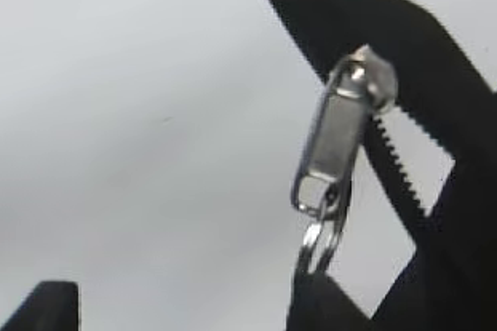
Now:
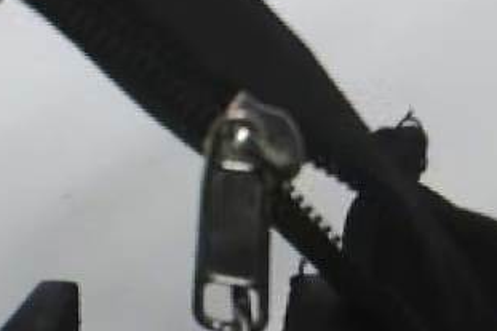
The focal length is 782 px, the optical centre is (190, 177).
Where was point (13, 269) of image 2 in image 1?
[119, 179]
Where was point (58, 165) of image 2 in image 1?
[162, 88]
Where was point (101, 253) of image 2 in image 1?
[200, 171]
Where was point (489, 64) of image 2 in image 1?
out of view
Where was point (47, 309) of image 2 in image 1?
on the gripper
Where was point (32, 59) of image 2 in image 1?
out of view
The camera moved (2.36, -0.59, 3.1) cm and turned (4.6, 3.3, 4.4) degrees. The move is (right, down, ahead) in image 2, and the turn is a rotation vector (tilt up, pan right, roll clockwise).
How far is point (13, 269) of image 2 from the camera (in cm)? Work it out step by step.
In image 1: (119, 179)
Lens distortion: small
With the camera's turn undone = (119, 179) rotated by (-4.6, -3.3, -4.4) degrees = (76, 249)
Parallax in x = 76 - 13 = 63 px
Pixels from centre = 76 - 190 = -114 px
Depth = (focal length × move right - pixels from centre × move ahead) / parallax = (782 × 2.36 - (-114) × 3.1) / 63 = (1845.52 - (-353.4)) / 63 = 2198.92 / 63 = 34.9 cm
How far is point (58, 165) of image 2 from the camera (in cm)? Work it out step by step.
In image 1: (162, 88)
Lens distortion: small
With the camera's turn undone = (162, 88) rotated by (-4.6, -3.3, -4.4) degrees = (113, 155)
Parallax in x = 113 - 58 = 55 px
Pixels from centre = 113 - 190 = -77 px
Depth = (focal length × move right - pixels from centre × move ahead) / parallax = (782 × 2.36 - (-77) × 3.1) / 55 = (1845.52 - (-238.7)) / 55 = 2084.22 / 55 = 37.9 cm
